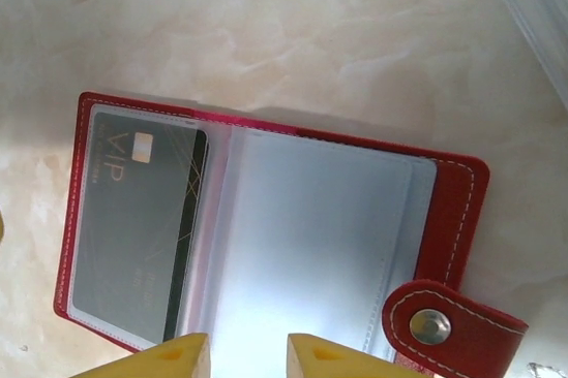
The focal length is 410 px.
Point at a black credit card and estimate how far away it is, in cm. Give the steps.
Location: (144, 164)
Edges: (117, 327), (151, 121)
Size in pixels = √((151 - 117)² + (327 - 121)²) = 209 px
Real size ≈ 8.6 cm
Depth = focal length × real size / size in pixels = 410 × 8.6 / 209 = 16.9 cm
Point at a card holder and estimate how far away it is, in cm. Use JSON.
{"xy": [430, 194], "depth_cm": 12.0}
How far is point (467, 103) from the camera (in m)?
0.12
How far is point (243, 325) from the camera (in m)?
0.15
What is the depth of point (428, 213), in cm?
11.9
